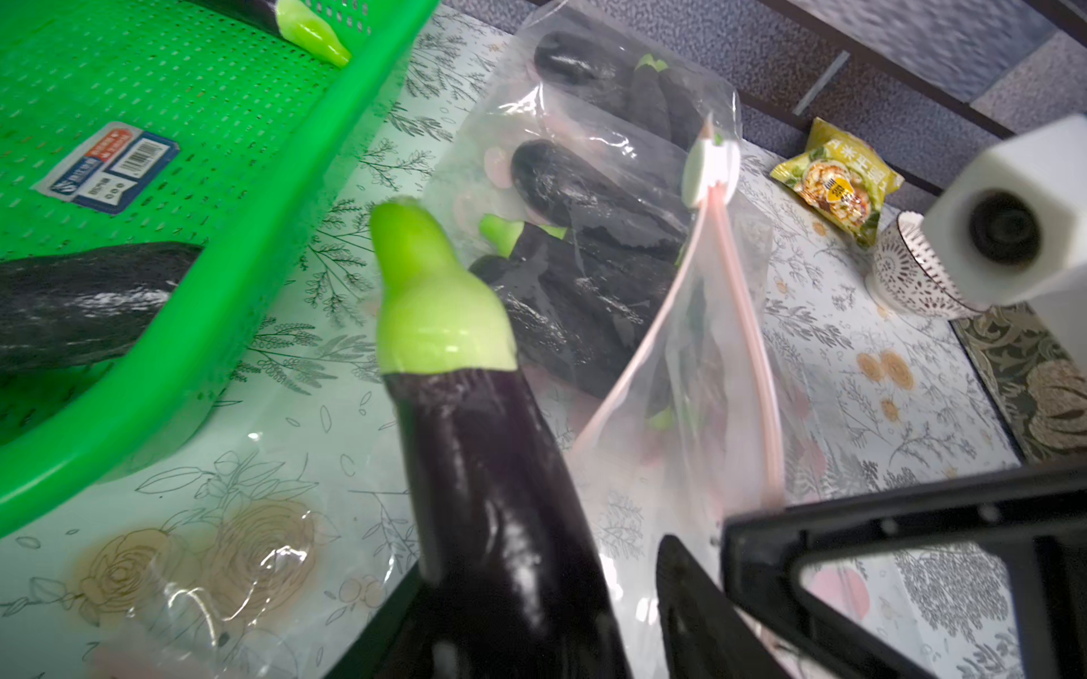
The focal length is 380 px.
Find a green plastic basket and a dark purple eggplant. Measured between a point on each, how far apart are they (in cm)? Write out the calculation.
Green plastic basket: pixel (273, 121), depth ≈ 24.7 cm
Dark purple eggplant: pixel (560, 185), depth ≈ 25.1 cm
Difference across the image ≈ 19.0 cm
Depth difference = 25.1 − 24.7 = 0.4 cm
Straight-line distance = √(difference across the image² + depth difference²) = √(19.0² + 0.4²) = 19.0 cm
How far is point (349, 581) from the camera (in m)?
0.16
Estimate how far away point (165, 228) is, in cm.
19.7
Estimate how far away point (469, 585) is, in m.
0.06
